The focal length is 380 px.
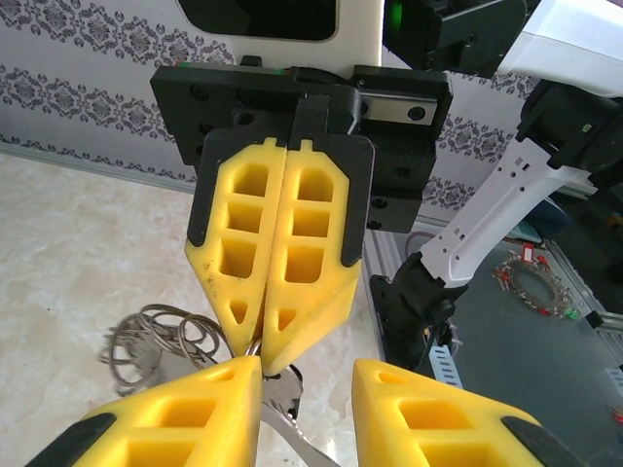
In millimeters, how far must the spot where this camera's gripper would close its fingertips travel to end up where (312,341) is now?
20

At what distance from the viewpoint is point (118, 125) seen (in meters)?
0.689

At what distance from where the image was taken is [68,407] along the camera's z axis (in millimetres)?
394

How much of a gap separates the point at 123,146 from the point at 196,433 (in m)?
0.761

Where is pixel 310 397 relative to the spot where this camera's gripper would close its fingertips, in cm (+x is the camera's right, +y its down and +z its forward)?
(0.6, 16.9, 38.9)

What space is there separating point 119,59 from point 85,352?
0.457 meters

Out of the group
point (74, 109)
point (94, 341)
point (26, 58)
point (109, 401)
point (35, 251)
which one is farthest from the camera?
point (74, 109)

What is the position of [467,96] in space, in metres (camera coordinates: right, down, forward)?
(0.292, -0.251, 0.683)

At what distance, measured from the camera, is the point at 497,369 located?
614 millimetres

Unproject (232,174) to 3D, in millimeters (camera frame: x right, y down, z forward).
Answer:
(-22, -18, 114)

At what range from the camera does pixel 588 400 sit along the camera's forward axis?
62.6 cm

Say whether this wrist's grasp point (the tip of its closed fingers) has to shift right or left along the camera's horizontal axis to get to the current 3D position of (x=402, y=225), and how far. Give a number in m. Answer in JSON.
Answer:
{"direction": "right", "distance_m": 0.042}

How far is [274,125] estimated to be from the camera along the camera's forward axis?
0.397ft

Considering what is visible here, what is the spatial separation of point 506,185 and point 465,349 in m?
0.315

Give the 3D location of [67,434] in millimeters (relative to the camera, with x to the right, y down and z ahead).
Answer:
(-37, 31, 60)

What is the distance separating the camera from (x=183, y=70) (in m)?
0.128

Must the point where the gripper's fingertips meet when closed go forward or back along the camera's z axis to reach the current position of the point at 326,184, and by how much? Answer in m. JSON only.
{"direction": "forward", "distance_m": 0.021}

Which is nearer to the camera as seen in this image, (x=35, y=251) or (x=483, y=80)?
(x=35, y=251)

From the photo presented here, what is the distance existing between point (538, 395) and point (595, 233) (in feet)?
10.783

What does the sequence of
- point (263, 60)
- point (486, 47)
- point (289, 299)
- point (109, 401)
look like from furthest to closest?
point (109, 401) → point (486, 47) → point (263, 60) → point (289, 299)

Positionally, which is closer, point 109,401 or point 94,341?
point 109,401

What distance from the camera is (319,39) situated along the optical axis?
110mm

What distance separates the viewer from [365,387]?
0.078m

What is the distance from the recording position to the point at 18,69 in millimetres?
614

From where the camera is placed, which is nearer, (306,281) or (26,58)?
(306,281)

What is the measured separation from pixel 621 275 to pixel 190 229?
355.4 centimetres

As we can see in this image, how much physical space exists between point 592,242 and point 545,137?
3332 millimetres
